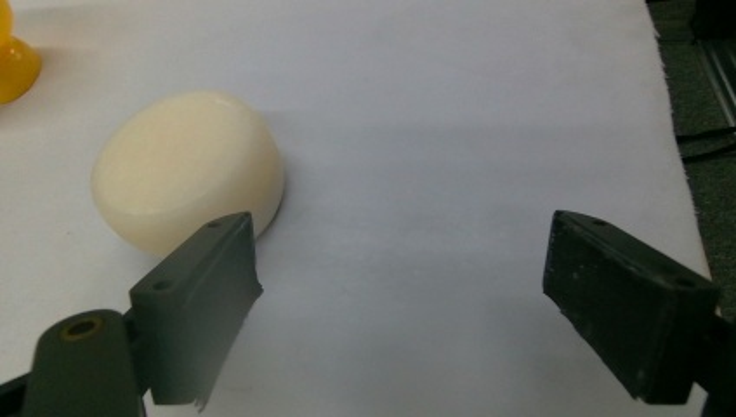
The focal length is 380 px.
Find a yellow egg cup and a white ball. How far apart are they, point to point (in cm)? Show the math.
Yellow egg cup: at (19, 56), depth: about 22.9 cm
White ball: at (188, 169), depth: about 12.9 cm
Difference in the image plane: about 17.0 cm
Depth difference = 22.9 - 12.9 = 10.0 cm
Straight-line distance = sqrt(difference in the image plane^2 + depth difference^2) = sqrt(17.0^2 + 10.0^2) = 19.7 cm
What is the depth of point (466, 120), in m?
0.168
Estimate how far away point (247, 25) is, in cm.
23.2
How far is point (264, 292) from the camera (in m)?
0.139
